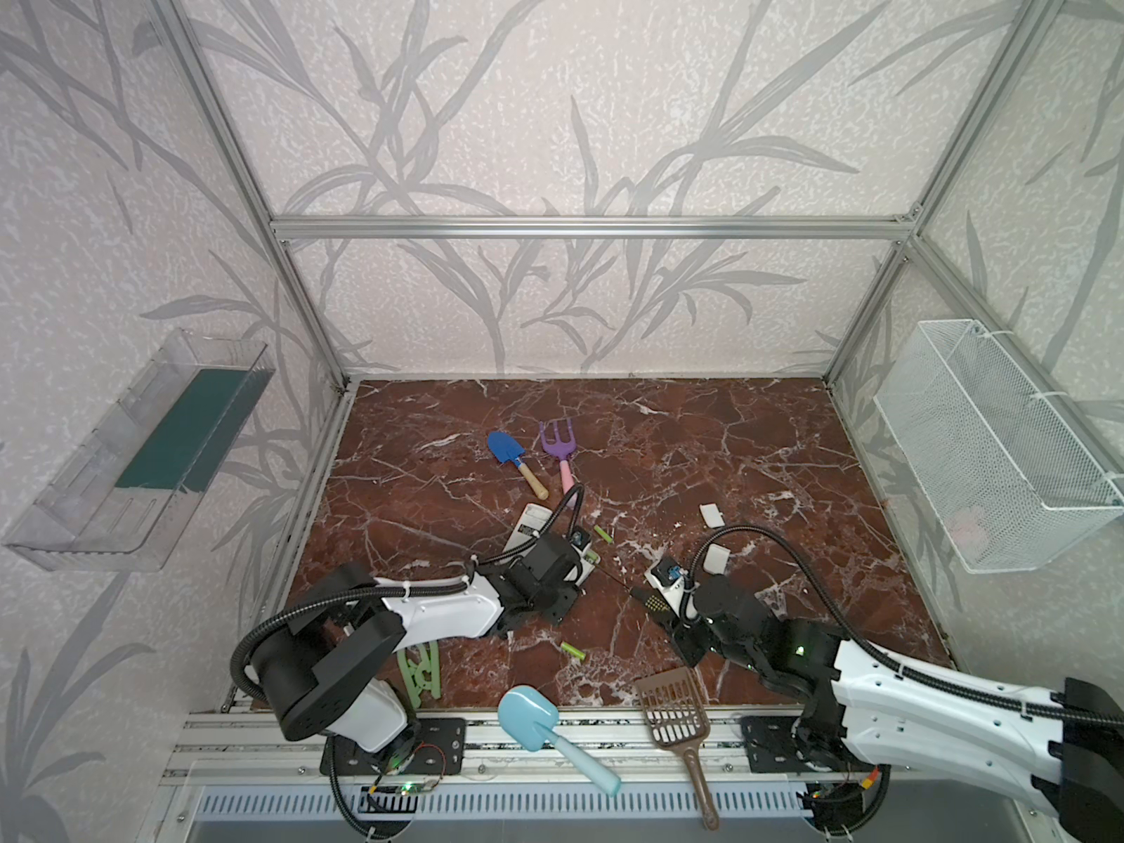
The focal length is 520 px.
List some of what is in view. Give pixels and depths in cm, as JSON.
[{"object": "blue toy shovel", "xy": [504, 447], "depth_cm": 112.6}, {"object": "brown litter scoop", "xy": [674, 702], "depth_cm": 79.7}]
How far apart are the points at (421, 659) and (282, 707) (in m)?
0.421
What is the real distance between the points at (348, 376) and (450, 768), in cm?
89.6
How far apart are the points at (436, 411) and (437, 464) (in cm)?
15.6
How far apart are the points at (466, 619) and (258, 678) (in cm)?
20.6
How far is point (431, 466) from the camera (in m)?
1.090
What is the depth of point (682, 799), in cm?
72.0
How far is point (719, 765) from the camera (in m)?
0.748
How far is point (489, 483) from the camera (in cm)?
106.4
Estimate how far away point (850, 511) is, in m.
1.021
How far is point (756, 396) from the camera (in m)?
1.217
